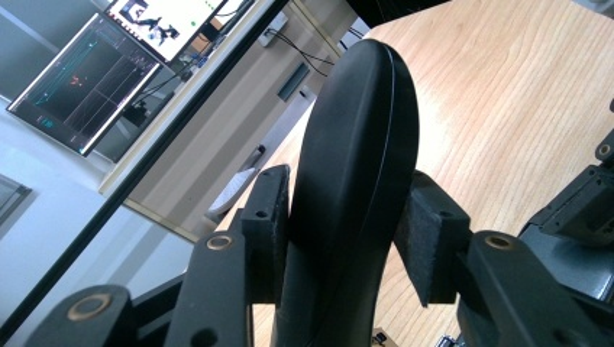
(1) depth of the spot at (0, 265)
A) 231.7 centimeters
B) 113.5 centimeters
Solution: B
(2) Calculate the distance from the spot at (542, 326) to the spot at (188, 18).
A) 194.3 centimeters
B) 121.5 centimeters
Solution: A
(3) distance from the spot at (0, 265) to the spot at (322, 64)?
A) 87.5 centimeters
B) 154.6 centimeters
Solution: B
